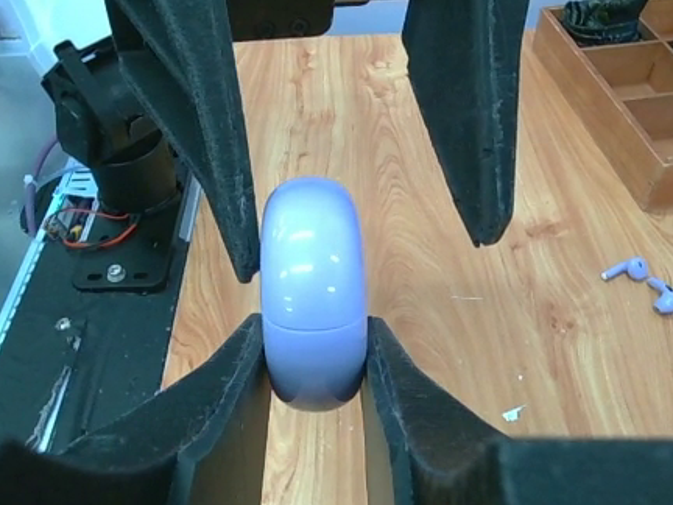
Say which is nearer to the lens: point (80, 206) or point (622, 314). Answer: point (622, 314)
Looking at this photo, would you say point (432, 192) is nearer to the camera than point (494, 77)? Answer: nope
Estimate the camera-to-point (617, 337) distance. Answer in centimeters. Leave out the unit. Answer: 41.1
